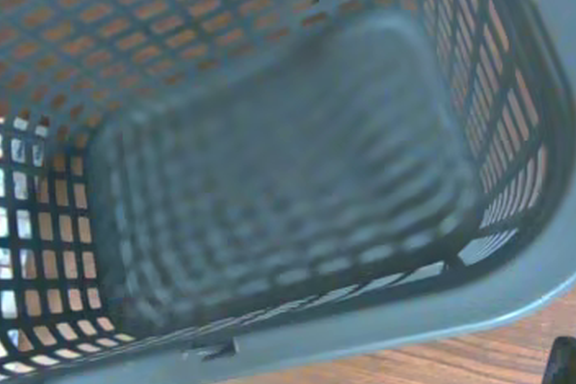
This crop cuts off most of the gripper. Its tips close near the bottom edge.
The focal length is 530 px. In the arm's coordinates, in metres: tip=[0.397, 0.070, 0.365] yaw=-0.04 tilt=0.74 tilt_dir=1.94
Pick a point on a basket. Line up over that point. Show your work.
Basket: pixel (216, 123)
Spot straight below the gripper: (371, 334)
Gap right in the image ≈ -0.189 m
Gap up in the image ≈ 0.178 m
Image right, in the arm's axes = (cos(yaw), sin(yaw)) = (cos(-0.04), sin(-0.04)) = (0.999, -0.040)
Image up, in the arm's axes = (-sin(yaw), cos(yaw)) = (0.040, 0.999)
Move = gap right × image right + gap up × image up = -0.189 × (0.999, -0.040) + 0.178 × (0.040, 0.999) = (-0.182, 0.185) m
New position = tip + move = (0.397, 0.070) + (-0.182, 0.185) = (0.215, 0.255) m
Distance to move = √((-0.182)² + 0.185²) = 0.260 m
Lined up before the move (within 0.02 m)? 0.260 ≥ 0.02, so no
